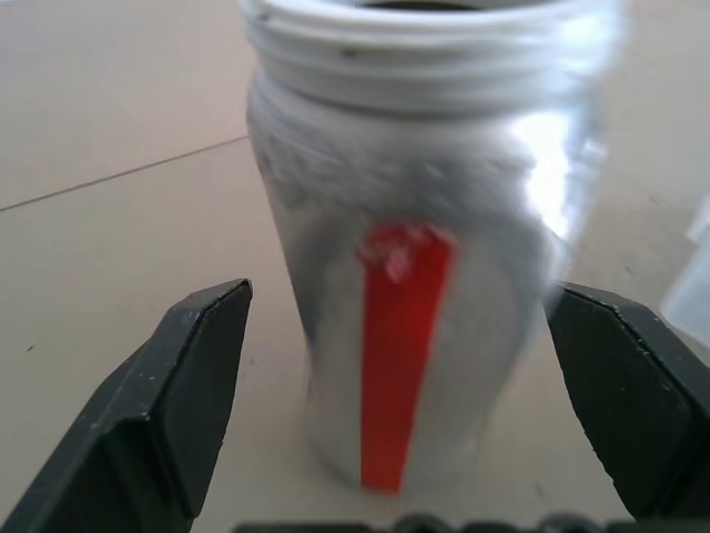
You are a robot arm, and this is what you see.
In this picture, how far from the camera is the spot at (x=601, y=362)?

0.078 m

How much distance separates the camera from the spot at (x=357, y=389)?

0.079 m

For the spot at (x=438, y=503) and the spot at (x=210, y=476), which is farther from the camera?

The spot at (x=438, y=503)

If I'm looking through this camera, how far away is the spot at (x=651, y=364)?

0.066 m

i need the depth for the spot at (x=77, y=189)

0.217 m

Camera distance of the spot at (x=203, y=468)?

0.072 m

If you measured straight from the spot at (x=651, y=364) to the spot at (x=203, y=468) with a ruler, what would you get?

0.073 m

